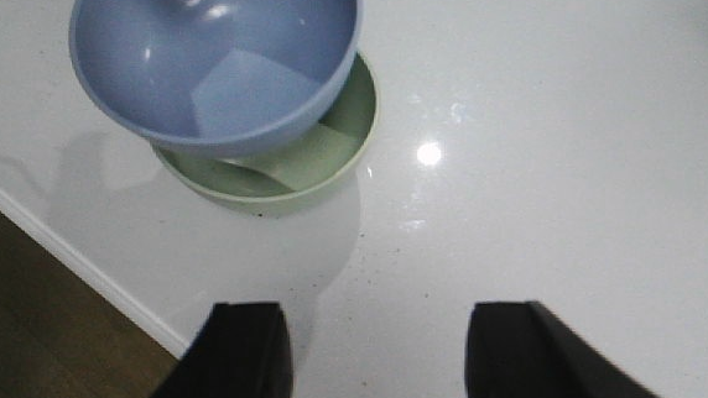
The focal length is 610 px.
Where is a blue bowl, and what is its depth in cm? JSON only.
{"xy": [220, 63], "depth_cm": 34.6}
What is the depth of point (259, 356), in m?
0.094
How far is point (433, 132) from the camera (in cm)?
41.4
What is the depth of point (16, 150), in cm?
39.8
